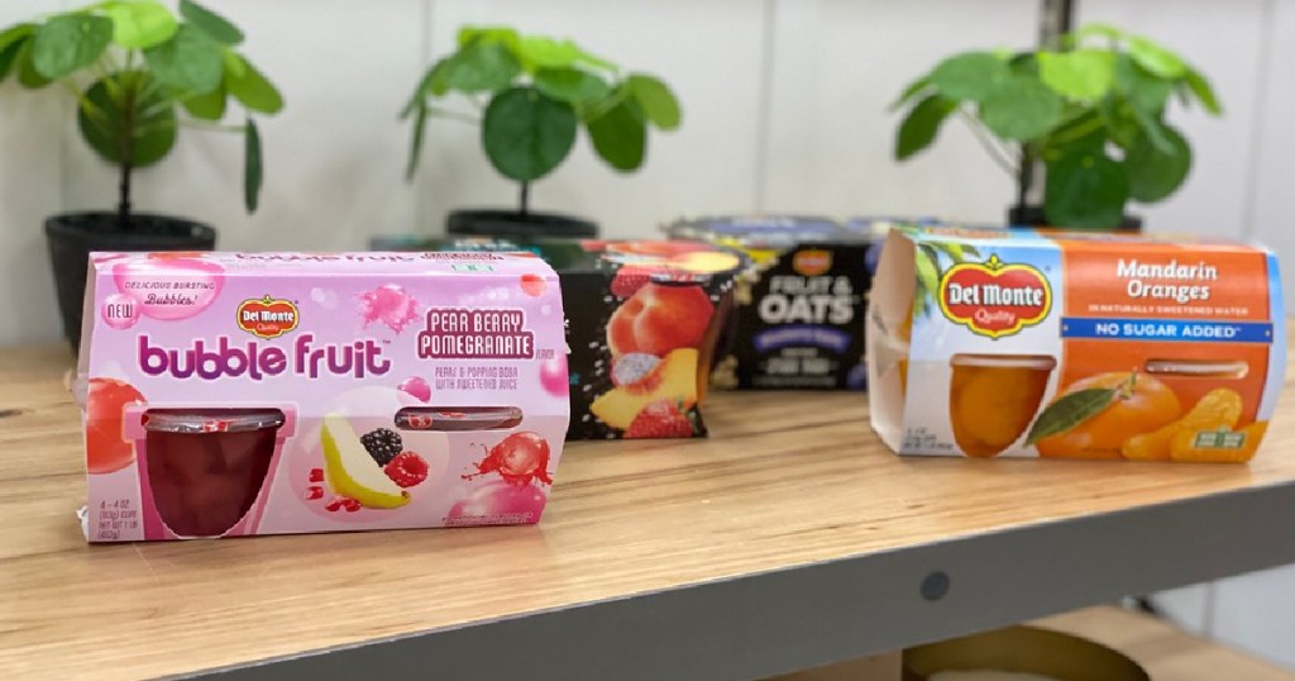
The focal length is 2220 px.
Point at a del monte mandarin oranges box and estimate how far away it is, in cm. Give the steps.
Location: (1074, 344)
Edges: (868, 339), (1284, 352)
Size in pixels = sqrt((1284 - 868)^2 + (352 - 339)^2) = 416 px
True size ≈ 16.6 cm
Distance from the camera = focal length * true size / size in pixels = 2220 * 16.6 / 416 = 88.6 cm
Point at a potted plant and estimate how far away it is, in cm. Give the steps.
Location: (1066, 120)
Edges: (896, 105), (1219, 113)
Size in pixels = sqrt((1219 - 896)^2 + (113 - 105)^2) = 323 px
True size ≈ 16.6 cm
Distance from the camera = focal length * true size / size in pixels = 2220 * 16.6 / 323 = 114.1 cm
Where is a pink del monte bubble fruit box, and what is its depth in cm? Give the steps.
Location: (318, 394)
Edges: (85, 401), (567, 381)
Size in pixels = sqrt((567 - 85)^2 + (401 - 381)^2) = 482 px
True size ≈ 16.2 cm
Distance from the camera = focal length * true size / size in pixels = 2220 * 16.2 / 482 = 74.6 cm
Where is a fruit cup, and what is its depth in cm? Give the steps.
Location: (206, 466)
Edges: (146, 487), (290, 433)
Size in pixels = sqrt((290 - 146)^2 + (487 - 433)^2) = 154 px
True size ≈ 5.2 cm
Distance from the camera = focal length * true size / size in pixels = 2220 * 5.2 / 154 = 75.0 cm
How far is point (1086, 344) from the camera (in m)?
0.875
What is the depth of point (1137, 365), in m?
0.878
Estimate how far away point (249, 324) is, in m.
0.737
